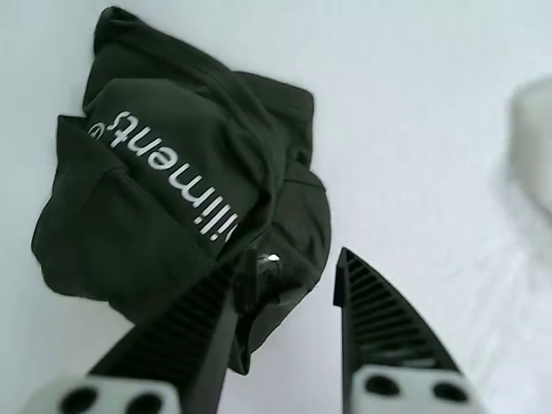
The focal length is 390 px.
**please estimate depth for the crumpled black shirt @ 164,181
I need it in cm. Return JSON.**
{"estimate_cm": 18.7}

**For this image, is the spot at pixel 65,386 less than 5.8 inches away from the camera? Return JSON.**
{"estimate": true}

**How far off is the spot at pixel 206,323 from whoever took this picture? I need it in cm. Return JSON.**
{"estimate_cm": 9.8}

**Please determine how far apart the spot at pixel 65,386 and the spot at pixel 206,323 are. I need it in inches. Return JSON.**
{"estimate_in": 1.3}

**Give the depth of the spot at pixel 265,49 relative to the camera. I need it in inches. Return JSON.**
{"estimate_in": 9.2}

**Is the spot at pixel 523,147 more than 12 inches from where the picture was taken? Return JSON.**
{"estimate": false}

